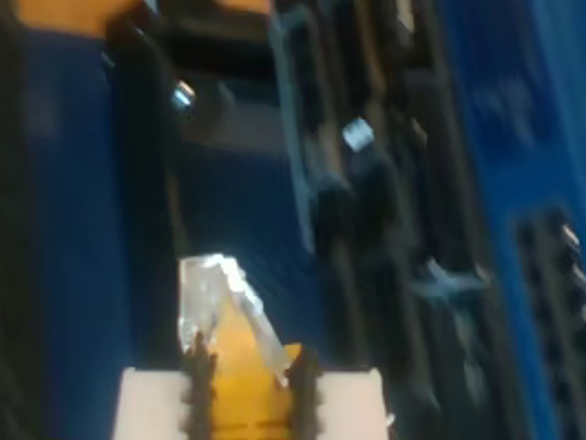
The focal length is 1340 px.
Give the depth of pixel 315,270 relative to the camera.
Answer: about 0.534 meters
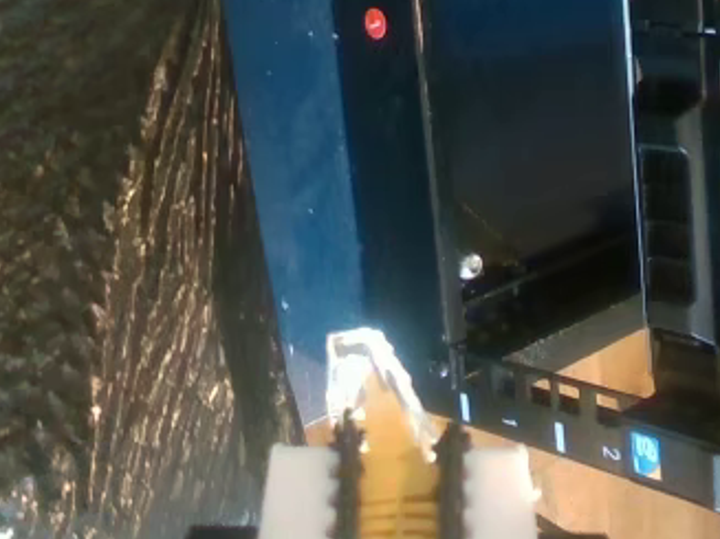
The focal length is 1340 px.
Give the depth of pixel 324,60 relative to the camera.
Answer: about 0.470 meters
